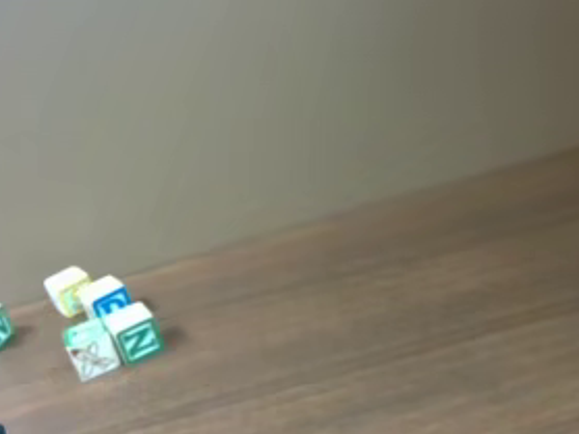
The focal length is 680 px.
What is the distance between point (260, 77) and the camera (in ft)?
1.935

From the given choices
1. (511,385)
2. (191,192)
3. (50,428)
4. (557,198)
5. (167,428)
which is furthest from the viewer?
(191,192)

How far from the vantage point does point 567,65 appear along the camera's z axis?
2.059 ft

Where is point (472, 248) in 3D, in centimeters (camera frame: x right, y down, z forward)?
(14.7, 2.5, 53.2)

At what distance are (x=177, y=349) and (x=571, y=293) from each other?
0.921ft

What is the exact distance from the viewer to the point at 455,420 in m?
0.363

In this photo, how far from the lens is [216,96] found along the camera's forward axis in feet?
1.938

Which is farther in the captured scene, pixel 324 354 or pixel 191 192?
pixel 191 192

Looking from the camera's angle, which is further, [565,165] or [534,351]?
[565,165]

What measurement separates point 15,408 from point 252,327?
0.563ft

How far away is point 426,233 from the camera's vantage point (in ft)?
1.878

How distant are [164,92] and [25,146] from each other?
125mm

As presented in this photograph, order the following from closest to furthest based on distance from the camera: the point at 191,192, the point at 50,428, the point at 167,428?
the point at 167,428
the point at 50,428
the point at 191,192

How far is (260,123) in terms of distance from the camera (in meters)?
0.605

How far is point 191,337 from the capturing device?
0.508m

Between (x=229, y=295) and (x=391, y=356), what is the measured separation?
0.170 m

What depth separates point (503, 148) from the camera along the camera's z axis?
2.135 feet

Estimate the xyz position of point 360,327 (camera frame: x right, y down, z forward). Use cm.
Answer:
(5.0, 7.7, 46.8)

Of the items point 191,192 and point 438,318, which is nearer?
point 438,318

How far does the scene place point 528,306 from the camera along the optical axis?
44.1 cm

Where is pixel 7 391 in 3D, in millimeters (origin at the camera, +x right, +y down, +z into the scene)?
(-204, 127, 500)

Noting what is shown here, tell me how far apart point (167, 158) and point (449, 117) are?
0.263 meters

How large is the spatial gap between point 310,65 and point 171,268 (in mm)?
222
